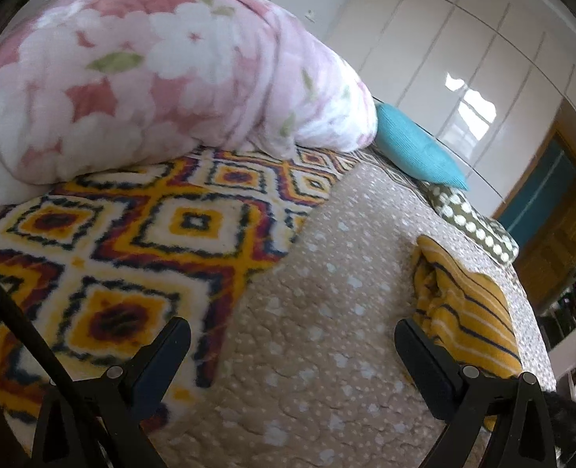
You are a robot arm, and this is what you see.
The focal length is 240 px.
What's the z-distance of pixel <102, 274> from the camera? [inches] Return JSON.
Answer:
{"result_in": 5.6}
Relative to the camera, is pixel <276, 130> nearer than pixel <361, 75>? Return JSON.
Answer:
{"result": true}
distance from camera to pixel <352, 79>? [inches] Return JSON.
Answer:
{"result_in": 16.6}
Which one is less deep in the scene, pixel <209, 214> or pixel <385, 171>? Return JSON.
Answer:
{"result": "pixel <209, 214>"}
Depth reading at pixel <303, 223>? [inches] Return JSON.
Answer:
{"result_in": 11.6}
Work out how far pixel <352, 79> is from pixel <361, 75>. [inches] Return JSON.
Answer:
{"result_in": 68.4}
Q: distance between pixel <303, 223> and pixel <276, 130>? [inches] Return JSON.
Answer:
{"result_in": 5.8}
